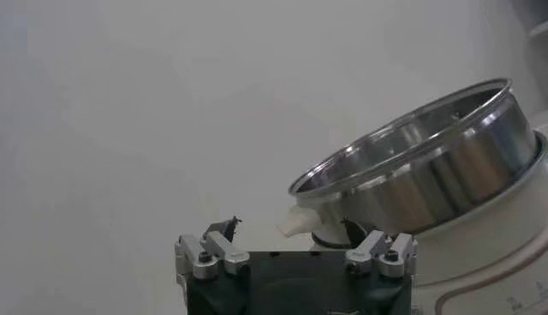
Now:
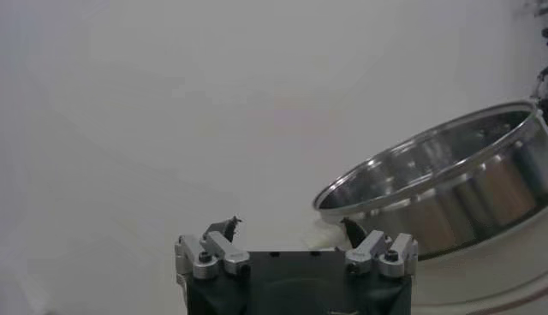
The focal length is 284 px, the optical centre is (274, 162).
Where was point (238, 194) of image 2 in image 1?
[216, 185]
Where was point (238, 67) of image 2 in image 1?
[214, 54]
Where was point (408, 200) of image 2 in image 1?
[383, 177]
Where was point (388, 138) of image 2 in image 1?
[368, 126]
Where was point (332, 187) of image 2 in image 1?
[310, 174]
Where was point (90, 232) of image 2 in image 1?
[58, 228]
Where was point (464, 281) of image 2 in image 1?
[440, 259]
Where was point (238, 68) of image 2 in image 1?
[214, 55]
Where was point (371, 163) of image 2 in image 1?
[349, 149]
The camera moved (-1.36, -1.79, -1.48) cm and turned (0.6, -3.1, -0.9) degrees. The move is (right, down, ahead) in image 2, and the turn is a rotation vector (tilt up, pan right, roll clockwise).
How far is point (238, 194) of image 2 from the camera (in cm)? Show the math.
In image 1: (216, 185)
Lens distortion: small
Corrected for the turn = (216, 185) rotated by (-0.6, 3.1, 0.9) degrees = (231, 187)
Disparity in x = 231 - 238 = -7 px, too small to triangulate
Depth ≈ 69.3 cm
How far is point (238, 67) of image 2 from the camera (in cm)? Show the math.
In image 1: (214, 54)
Lens distortion: small
Corrected for the turn = (214, 54) rotated by (-0.6, 3.1, 0.9) degrees = (232, 58)
Disparity in y = 58 - 67 = -9 px, too small to triangulate
Depth ≈ 69.3 cm
